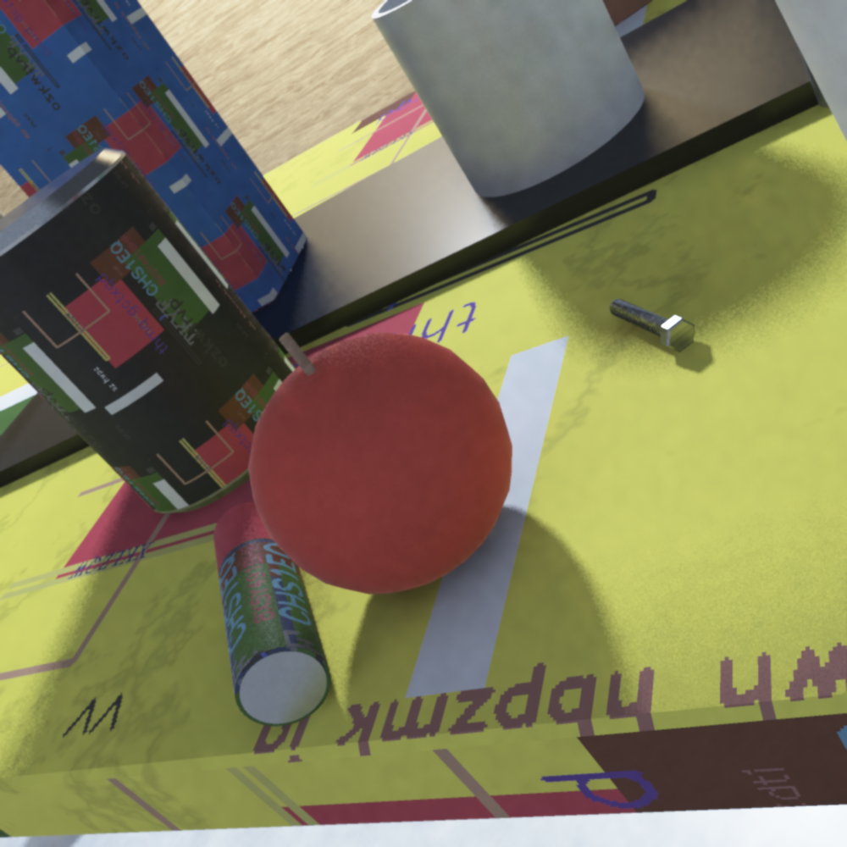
Would you say the battery seen at column 268, row 623 lies more than 0.4 metres from where the camera is?
[A] Yes [B] No
B

distance from the spot at column 832, row 47 to the can seen at column 134, row 334?
[A] 0.230 metres [B] 0.163 metres
A

how far the battery seen at column 268, row 623 from the mug seen at column 514, row 82
[A] 0.138 metres [B] 0.582 metres [C] 0.223 metres [D] 0.360 metres
C

How far away from the viewer does the spot at column 832, row 47 sit?
[A] 0.348 metres [B] 0.180 metres [C] 0.674 metres [D] 0.093 metres
D

depth of the bolt seen at column 667, row 329
[A] 0.406 metres [B] 0.224 metres
B

Depth-wise, which is further back, the can seen at column 134, row 334 or the spot at column 530, row 442?
[A] the can seen at column 134, row 334 [B] the spot at column 530, row 442
A

Camera-to-mug seen at column 514, row 82 range?
[A] 0.178 metres [B] 0.605 metres [C] 0.328 metres [D] 0.097 metres
C

